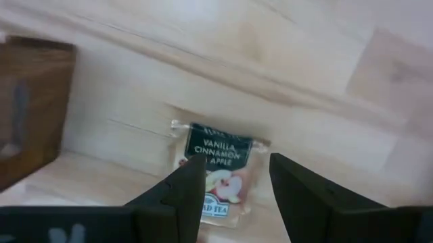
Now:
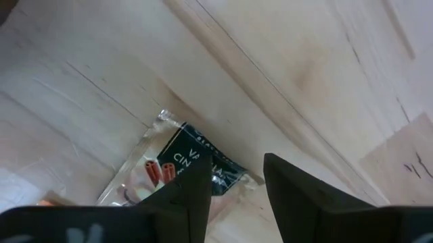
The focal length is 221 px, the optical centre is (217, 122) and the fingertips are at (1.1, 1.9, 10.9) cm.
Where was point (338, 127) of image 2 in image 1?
[309, 74]
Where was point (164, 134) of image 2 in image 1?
[181, 137]
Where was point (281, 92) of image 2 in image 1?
[247, 71]
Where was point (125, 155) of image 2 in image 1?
[163, 163]
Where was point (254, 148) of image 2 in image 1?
[249, 120]
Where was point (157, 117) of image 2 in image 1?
[171, 127]
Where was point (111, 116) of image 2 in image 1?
[143, 139]
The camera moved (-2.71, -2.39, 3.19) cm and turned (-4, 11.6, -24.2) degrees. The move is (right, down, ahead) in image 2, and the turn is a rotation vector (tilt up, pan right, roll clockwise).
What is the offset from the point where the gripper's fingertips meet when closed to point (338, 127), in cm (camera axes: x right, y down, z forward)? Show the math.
Match in image 1: (309, 74)
Lens distortion: small
Without the rotation = (309, 74) rotated by (4, -11.6, 24.2) degrees = (276, 93)
Parallax in x = 276 - 338 = -62 px
Pixels from centre = 276 - 217 = 59 px
Depth = (focal length × move right - pixels from centre × move ahead) / parallax = (221 × (-2.71) - 59 × 3.19) / (-62) = (-598.91 - 188.21) / (-62) = -787.12 / (-62) = 12.7 cm
Right of the camera = (x - centre x) × depth / focal length = (338 - 217) × 12.7 / 221 = 7.0 cm
Down from the camera = (y - centre y) × depth / focal length = (127 - 122) × 12.7 / 221 = 0.3 cm
Offset = (right, down, depth) - fingertips = (7.0, 0.3, 12.7) - (1.1, 1.9, 10.9) = (5.9, -1.6, 1.8) cm
Between the fingers? no
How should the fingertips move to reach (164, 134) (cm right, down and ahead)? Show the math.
Match in image 1: (181, 137)
Lens distortion: small
Without the rotation = (181, 137) rotated by (4, -11.6, 24.2) degrees = (134, 96)
Parallax in y = 96 - 134 = -38 px
Pixels from centre = 96 - 122 = -26 px
Depth = (focal length × move down - pixels from centre × move ahead) / parallax = (221 × (-2.39) - (-26) × 3.19) / (-38) = (-528.19 - (-82.94)) / (-38) = -445.25 / (-38) = 11.7 cm
Right of the camera = (x - centre x) × depth / focal length = (164 - 217) × 11.7 / 221 = -2.8 cm
Down from the camera = (y - centre y) × depth / focal length = (134 - 122) × 11.7 / 221 = 0.6 cm
Offset = (right, down, depth) - fingertips = (-2.8, 0.6, 11.7) - (1.1, 1.9, 10.9) = (-3.9, -1.3, 0.8) cm
Between the fingers? maybe
